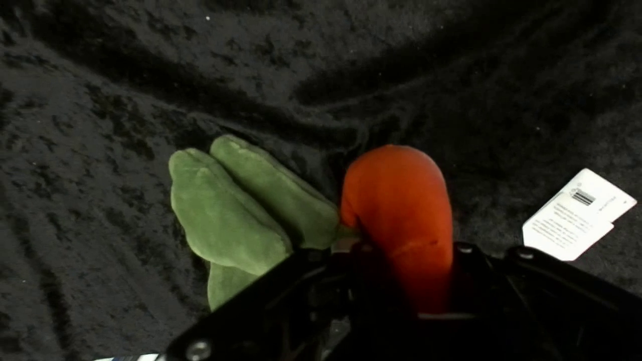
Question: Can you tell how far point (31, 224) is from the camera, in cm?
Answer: Approx. 25.0 cm

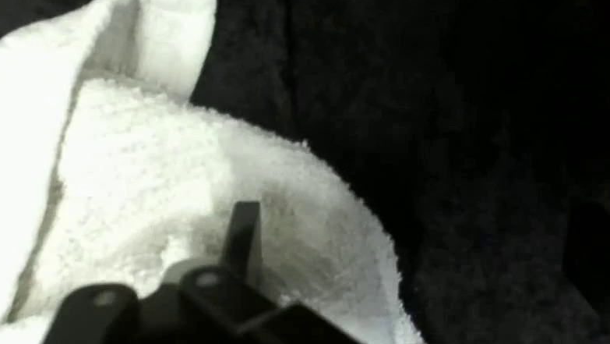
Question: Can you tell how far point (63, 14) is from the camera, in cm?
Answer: Approx. 19.3 cm

